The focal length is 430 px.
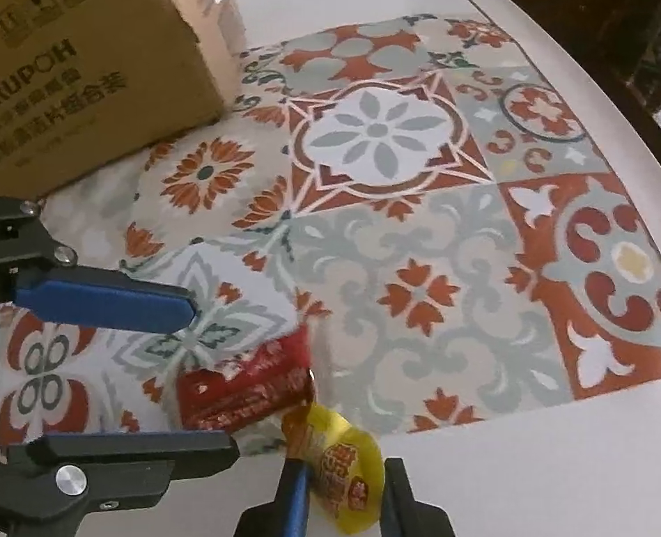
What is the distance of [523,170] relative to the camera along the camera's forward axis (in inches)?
6.97

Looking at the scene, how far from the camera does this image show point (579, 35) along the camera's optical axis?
40.0cm

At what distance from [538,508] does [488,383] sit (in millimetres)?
44

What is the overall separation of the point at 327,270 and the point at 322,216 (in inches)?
1.12

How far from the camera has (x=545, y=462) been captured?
0.367ft

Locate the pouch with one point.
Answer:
(344, 476)

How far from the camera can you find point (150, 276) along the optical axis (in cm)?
18.9

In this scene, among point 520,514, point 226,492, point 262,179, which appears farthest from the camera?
point 262,179

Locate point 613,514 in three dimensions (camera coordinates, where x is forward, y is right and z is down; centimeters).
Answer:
(9.7, 9.0, 7.2)

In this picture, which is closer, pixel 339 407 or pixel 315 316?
pixel 339 407

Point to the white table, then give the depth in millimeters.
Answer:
(581, 504), 101 millimeters

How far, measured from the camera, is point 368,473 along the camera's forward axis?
0.330 feet

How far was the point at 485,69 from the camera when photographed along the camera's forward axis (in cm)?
22.6

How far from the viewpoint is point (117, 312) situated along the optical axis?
0.397ft

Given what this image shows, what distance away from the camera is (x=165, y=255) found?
193 mm

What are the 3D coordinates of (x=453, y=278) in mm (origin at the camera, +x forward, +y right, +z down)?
(154, 45, 3)

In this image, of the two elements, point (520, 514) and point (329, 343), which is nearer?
point (520, 514)

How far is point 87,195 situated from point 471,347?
24.2 centimetres

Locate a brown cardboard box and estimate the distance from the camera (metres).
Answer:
(79, 58), 0.183 metres

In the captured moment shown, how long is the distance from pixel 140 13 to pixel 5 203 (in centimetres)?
12.1
